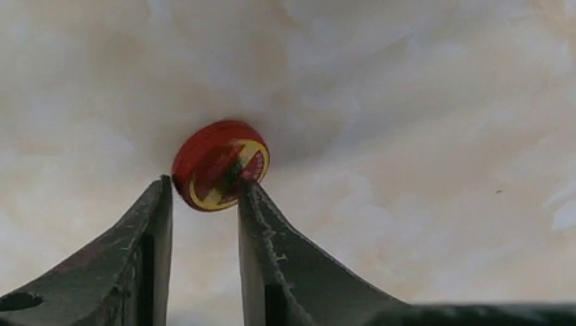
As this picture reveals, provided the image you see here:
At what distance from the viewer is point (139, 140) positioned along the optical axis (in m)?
0.146

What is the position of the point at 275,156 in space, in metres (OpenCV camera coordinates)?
(-0.004, -0.002, 0.158)

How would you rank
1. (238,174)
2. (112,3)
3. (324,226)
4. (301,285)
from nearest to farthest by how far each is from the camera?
(301,285), (112,3), (238,174), (324,226)

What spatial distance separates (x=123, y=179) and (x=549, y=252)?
5.73 inches

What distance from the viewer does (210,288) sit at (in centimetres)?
18.9

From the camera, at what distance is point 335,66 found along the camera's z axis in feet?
0.469

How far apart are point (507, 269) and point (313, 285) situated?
144mm

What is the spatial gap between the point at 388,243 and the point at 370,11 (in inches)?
3.26

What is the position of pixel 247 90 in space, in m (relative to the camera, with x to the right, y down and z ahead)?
(-0.011, -0.019, 0.143)

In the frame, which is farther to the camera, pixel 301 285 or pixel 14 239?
pixel 14 239

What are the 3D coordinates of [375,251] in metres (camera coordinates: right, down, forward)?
(0.028, 0.028, 0.190)

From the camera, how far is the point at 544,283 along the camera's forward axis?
0.216m

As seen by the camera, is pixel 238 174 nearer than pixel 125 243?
No

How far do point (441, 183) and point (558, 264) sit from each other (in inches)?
2.58

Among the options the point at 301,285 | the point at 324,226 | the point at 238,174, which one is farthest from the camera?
the point at 324,226

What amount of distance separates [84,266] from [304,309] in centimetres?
3.7

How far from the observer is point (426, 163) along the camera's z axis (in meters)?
0.169

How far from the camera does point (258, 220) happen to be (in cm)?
11.3

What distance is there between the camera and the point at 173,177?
0.153m

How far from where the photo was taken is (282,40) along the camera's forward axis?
13.6 centimetres

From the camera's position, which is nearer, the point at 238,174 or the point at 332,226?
the point at 238,174

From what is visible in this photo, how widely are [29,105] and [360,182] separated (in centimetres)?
9.5

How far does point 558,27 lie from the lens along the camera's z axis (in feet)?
0.485
